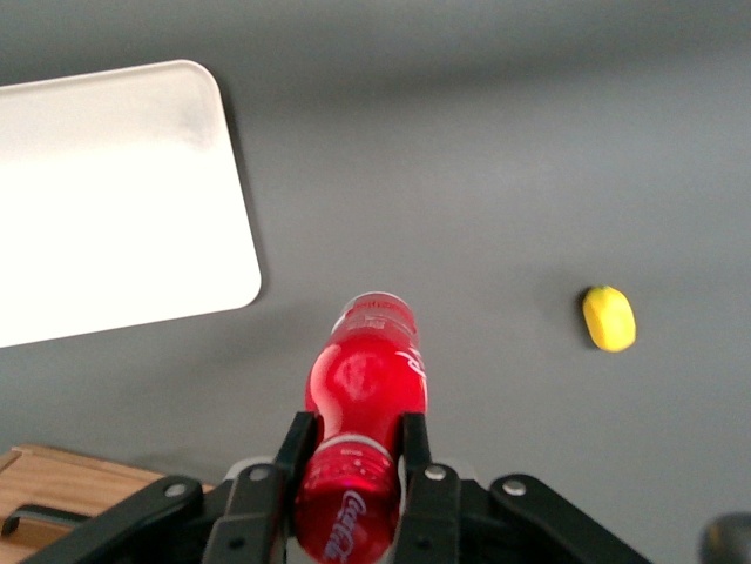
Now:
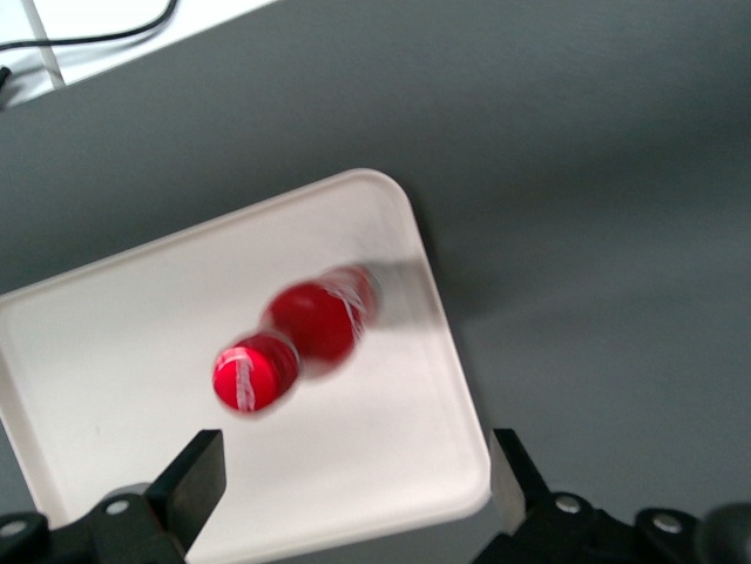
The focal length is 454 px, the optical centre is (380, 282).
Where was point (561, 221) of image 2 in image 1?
[321, 122]
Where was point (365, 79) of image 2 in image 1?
out of view
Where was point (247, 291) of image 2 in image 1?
[97, 136]
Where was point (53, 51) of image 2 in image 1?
out of view
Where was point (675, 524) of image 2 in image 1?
on the gripper
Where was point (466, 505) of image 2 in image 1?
[243, 306]
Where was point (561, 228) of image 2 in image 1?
[320, 127]
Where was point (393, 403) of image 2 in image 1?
[199, 231]
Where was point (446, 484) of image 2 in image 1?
[231, 291]
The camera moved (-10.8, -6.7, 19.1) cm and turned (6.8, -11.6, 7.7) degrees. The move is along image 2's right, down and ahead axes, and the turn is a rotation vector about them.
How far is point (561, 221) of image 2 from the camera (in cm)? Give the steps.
Same point in image 1: (321, 122)
Lens distortion: small
Without the rotation = (321, 122) rotated by (-6.8, 11.6, -7.7) degrees = (397, 184)
Shift in x = 397 − 561 = -164 px
Pixels from centre = 397 − 380 = 17 px
Depth = (focal length × move right − pixels from centre × move ahead) / shift = (454 × (-10.8) − 17 × 19.1) / (-164) = (-4903.2 − 324.7) / (-164) = -5227.9 / (-164) = 31.9 cm
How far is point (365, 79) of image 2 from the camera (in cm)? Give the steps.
Same point in image 1: out of view, so can't triangulate
Estimated depth ≈ 31.7 cm
